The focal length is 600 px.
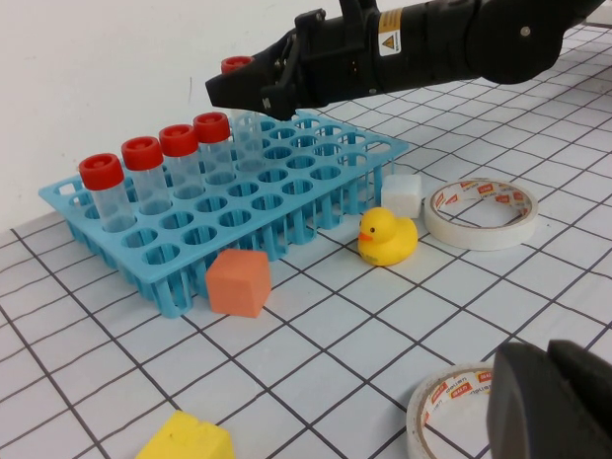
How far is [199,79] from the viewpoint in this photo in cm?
66.8

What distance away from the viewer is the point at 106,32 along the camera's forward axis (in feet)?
1.905

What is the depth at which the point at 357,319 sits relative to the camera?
1.393 feet

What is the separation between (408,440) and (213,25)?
0.500 meters

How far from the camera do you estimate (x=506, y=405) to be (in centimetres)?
10.4

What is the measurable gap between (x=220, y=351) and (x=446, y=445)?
161mm

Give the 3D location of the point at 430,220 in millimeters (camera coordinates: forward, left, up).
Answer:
(514, -107, 8)

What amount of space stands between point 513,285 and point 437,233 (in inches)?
3.33

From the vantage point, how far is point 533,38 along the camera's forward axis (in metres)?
0.366

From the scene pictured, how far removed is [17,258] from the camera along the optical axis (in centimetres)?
53.5

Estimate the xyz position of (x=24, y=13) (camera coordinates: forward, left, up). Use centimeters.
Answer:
(52.7, 24.4, 18.8)

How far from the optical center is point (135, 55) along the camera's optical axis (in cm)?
60.8

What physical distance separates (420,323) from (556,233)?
16.4 cm

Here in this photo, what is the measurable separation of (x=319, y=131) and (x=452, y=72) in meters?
0.203

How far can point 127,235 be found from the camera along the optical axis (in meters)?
0.457

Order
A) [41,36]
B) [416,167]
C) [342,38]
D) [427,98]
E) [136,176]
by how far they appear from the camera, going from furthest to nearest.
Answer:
[427,98] → [416,167] → [41,36] → [136,176] → [342,38]

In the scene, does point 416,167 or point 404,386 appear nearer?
point 404,386

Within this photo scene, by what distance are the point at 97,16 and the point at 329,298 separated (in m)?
0.352

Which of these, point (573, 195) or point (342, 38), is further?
point (573, 195)

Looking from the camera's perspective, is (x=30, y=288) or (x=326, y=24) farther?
(x=30, y=288)

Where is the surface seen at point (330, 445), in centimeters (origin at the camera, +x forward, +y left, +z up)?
(33.5, -1.3, -12.0)

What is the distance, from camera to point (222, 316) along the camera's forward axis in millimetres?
441

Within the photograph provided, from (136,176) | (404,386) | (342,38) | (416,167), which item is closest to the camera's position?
(404,386)
